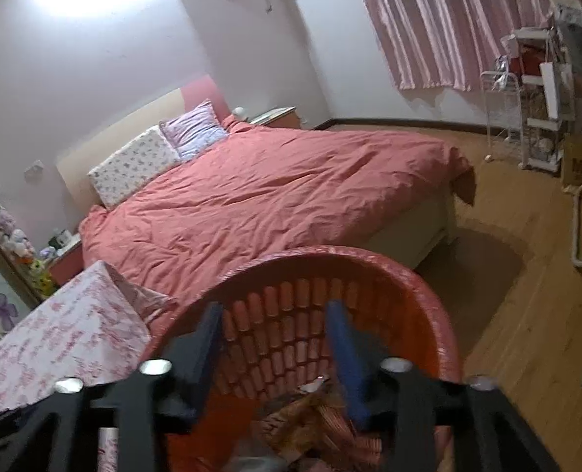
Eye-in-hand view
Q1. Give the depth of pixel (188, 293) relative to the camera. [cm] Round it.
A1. Looks like 70 centimetres.

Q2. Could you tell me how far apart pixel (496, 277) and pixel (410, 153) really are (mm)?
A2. I get 538 millimetres.

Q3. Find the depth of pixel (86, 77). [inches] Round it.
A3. 65 inches.

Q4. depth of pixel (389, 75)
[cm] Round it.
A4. Roughly 212 centimetres from the viewpoint.

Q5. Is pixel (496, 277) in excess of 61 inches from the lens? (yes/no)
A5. No.

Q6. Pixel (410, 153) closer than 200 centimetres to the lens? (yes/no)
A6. Yes.

